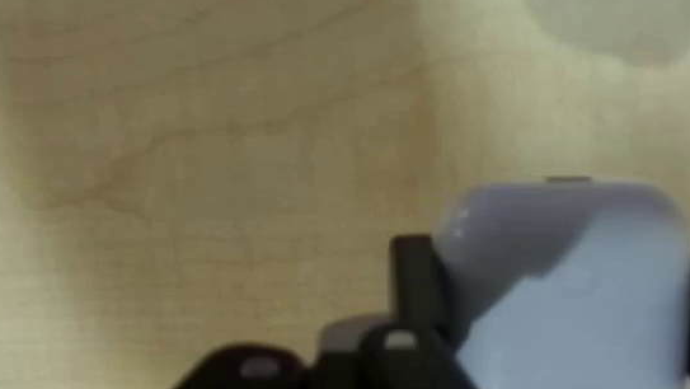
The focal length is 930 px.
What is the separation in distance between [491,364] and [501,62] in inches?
4.68

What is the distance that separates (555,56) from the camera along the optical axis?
0.245 m

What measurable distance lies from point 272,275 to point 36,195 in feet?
0.301

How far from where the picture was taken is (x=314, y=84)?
27.4 centimetres

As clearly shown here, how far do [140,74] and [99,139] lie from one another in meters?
0.027

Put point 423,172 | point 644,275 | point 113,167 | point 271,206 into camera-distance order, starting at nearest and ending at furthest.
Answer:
point 644,275 < point 423,172 < point 271,206 < point 113,167

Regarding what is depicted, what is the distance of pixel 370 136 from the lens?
0.270 m

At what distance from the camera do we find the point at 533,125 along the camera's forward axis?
25.0cm

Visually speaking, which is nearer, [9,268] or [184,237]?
[184,237]

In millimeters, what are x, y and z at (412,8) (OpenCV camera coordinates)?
(19, -51, 258)

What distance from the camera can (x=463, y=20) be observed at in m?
0.253

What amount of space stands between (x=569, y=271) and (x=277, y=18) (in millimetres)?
153

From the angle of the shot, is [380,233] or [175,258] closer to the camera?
[380,233]

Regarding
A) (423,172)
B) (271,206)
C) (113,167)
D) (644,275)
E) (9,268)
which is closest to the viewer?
(644,275)

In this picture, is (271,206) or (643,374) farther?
(271,206)

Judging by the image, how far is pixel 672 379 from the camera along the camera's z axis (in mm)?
152

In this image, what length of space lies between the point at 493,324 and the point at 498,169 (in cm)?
11.1

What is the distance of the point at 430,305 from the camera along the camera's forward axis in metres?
0.138

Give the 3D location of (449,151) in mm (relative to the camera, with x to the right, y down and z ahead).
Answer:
(29, -12, 261)

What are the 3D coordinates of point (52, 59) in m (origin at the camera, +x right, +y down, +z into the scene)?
(-0.095, -0.044, 0.310)

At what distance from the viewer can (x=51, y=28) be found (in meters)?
0.308

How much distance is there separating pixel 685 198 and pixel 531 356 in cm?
10.7

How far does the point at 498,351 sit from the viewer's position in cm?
15.1
